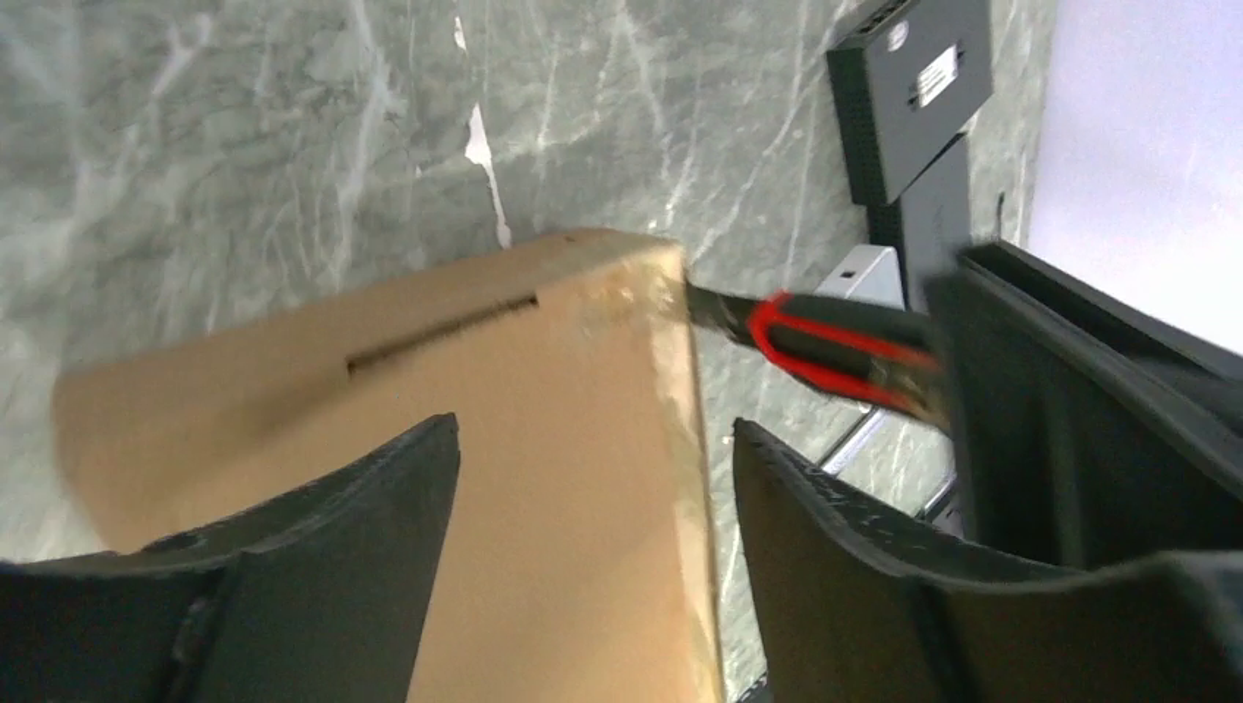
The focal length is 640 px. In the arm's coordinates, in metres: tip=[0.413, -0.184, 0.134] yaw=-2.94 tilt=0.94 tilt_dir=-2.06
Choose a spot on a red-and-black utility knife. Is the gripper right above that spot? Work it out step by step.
Red-and-black utility knife: pixel (852, 344)
Spot straight below the gripper: (484, 385)
Gap right in the picture ≈ 0.088 m
Gap up in the picture ≈ 0.013 m
Picture right, in the arm's axes = (cos(yaw), sin(yaw)) = (cos(-2.94), sin(-2.94)) = (-0.980, -0.200)
Picture up, in the arm's axes = (-sin(yaw), cos(yaw)) = (0.200, -0.980)
Move = gap right × picture right + gap up × picture up = 0.088 × (-0.980, -0.200) + 0.013 × (0.200, -0.980) = (-0.084, -0.030) m
New position = tip + move = (0.413, -0.184) + (-0.084, -0.030) = (0.329, -0.214) m
Distance to move = √((-0.084)² + (-0.030)²) = 0.089 m
Lined up (within 0.02 m)? 0.089 ≥ 0.02, so no
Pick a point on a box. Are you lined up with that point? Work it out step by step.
Box: pixel (528, 337)
Spot straight below the gripper: (484, 385)
Gap right in the picture ≈ 0.015 m
Gap up in the picture ≈ 0.013 m
Picture right, in the arm's axes = (cos(yaw), sin(yaw)) = (cos(-2.94), sin(-2.94)) = (-0.980, -0.200)
Picture up, in the arm's axes = (-sin(yaw), cos(yaw)) = (0.200, -0.980)
Move = gap right × picture right + gap up × picture up = 0.015 × (-0.980, -0.200) + 0.013 × (0.200, -0.980) = (-0.012, -0.016) m
New position = tip + move = (0.413, -0.184) + (-0.012, -0.016) = (0.401, -0.200) m
Distance to move = √((-0.012)² + (-0.016)²) = 0.02000 m
Lined up (within 0.02 m)? 0.02000 ≥ 0.02, so no
